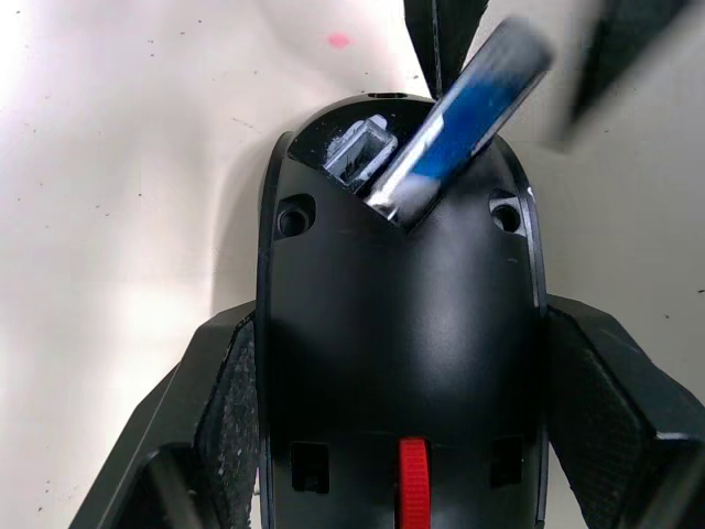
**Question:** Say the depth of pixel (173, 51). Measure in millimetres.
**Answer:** 126 mm.

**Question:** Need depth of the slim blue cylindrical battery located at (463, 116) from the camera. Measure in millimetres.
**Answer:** 86 mm.

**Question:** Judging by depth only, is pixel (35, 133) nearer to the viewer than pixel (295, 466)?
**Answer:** No.

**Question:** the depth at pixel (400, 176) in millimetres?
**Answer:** 84 mm.

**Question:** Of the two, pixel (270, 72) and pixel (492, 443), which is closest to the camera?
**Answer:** Pixel (492, 443).

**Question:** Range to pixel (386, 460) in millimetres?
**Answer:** 76 mm.

